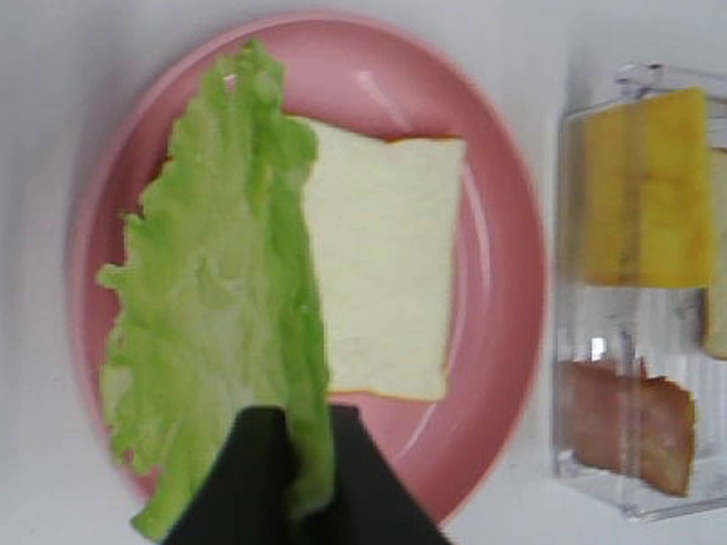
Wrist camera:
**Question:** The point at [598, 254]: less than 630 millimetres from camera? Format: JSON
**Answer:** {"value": true}

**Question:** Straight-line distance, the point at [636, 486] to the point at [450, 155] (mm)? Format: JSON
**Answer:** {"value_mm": 159}

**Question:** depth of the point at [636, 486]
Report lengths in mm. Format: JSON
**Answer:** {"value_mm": 389}

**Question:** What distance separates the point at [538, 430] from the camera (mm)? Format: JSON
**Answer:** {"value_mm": 431}

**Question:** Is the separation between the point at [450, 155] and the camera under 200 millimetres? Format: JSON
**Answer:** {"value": false}

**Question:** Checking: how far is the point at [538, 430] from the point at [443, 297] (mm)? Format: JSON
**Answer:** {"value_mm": 108}

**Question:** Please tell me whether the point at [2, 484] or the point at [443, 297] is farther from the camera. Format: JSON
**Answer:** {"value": "point at [443, 297]"}

